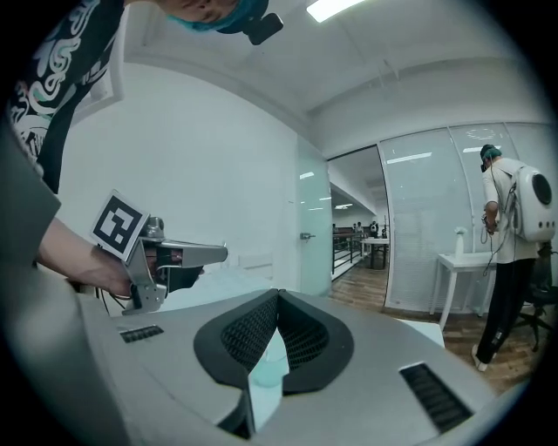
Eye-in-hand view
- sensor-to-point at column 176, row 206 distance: 77 cm
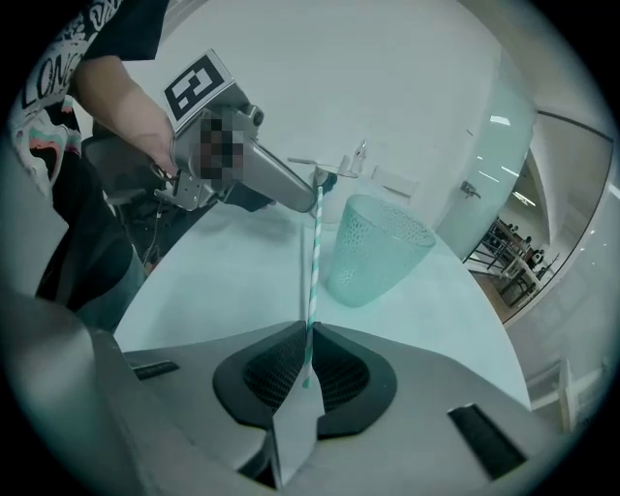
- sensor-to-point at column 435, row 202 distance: 93 cm
